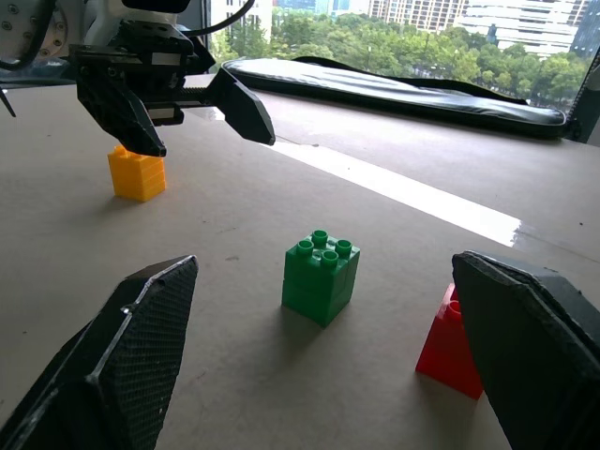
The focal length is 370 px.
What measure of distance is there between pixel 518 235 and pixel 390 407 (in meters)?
0.219

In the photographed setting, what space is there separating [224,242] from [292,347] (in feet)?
0.347

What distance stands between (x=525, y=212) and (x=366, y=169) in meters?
0.163

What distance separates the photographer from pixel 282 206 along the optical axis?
326 millimetres

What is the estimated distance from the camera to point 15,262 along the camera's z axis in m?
0.236

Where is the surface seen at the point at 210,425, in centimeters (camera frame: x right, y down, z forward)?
(-3.5, 8.4, 15.4)

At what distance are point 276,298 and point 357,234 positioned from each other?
99mm

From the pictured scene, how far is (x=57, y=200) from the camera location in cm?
30.9

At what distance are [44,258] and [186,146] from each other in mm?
228

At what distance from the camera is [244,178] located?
1.221ft

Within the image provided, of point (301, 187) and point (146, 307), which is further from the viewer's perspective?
point (301, 187)

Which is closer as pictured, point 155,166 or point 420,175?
point 155,166

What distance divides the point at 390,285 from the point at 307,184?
16.0 centimetres

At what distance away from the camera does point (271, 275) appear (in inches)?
9.59

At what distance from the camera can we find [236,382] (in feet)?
0.569

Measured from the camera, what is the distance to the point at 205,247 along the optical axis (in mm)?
266

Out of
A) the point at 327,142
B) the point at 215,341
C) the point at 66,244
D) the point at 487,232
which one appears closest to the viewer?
the point at 215,341

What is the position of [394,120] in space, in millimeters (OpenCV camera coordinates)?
(171, -177, 632)

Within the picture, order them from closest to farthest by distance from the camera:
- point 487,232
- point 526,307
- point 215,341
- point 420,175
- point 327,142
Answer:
point 526,307, point 215,341, point 487,232, point 420,175, point 327,142

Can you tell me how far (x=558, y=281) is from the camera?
0.234ft

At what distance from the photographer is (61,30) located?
259 millimetres

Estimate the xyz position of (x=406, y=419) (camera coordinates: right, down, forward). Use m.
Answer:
(0.050, 0.086, 0.162)
